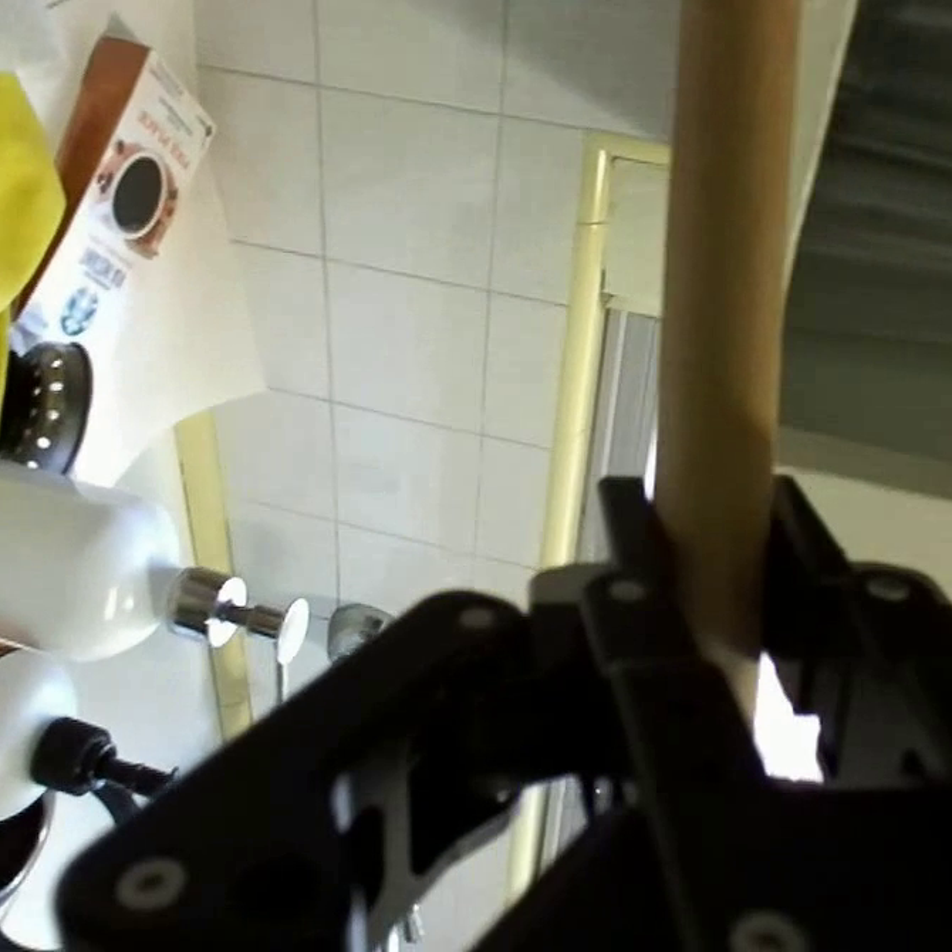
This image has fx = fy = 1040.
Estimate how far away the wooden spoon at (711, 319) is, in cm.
15.7
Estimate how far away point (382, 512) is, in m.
0.79
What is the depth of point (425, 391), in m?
0.71
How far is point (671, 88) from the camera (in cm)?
55.2
